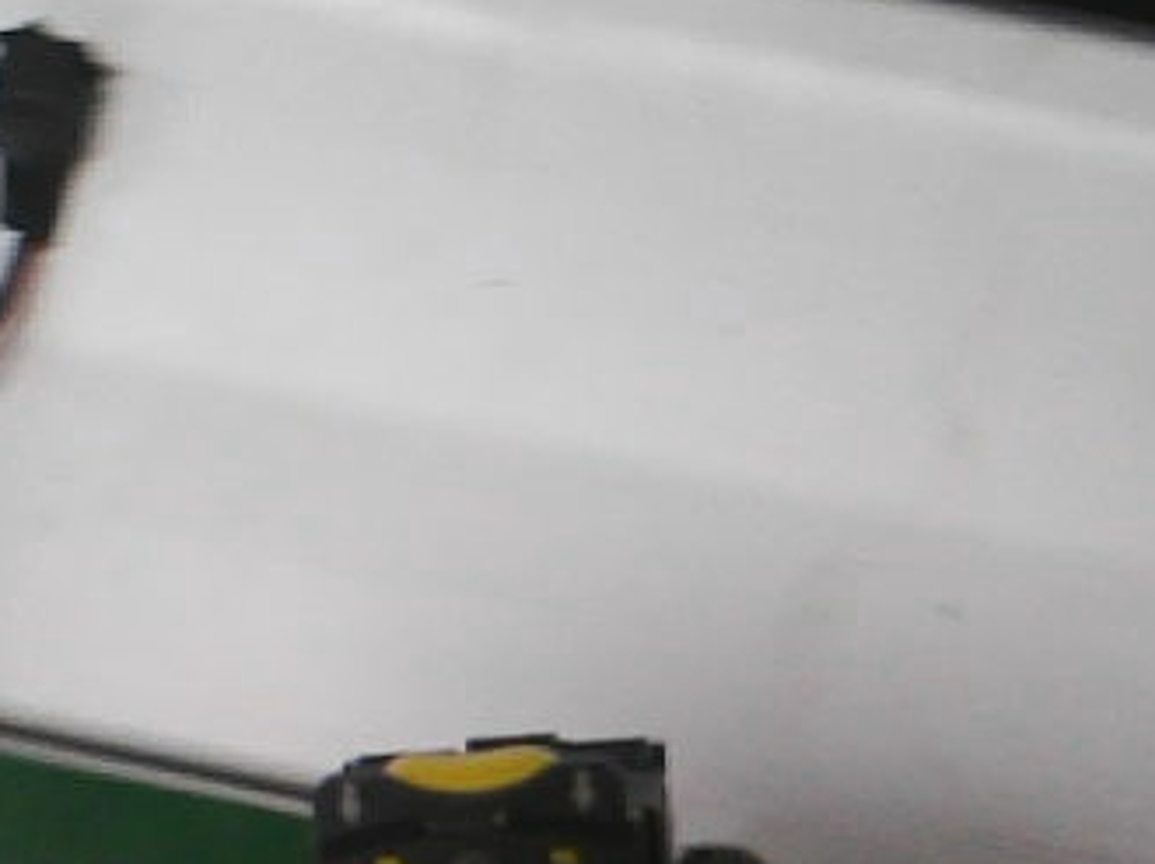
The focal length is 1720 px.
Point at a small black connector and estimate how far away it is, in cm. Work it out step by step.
Location: (47, 82)
Endpoints: (8, 228), (57, 35)
Span in the image = √((57 − 8)² + (228 − 35)²) = 199 px
Real span ≈ 3.8 cm
Distance from the camera = focal length × real span / span in the image = 1720 × 3.8 / 199 = 32.8 cm
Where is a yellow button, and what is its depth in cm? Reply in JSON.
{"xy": [505, 764], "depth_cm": 10.5}
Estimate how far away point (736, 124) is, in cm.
33.5
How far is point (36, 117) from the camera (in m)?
0.332
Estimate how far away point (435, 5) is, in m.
0.343
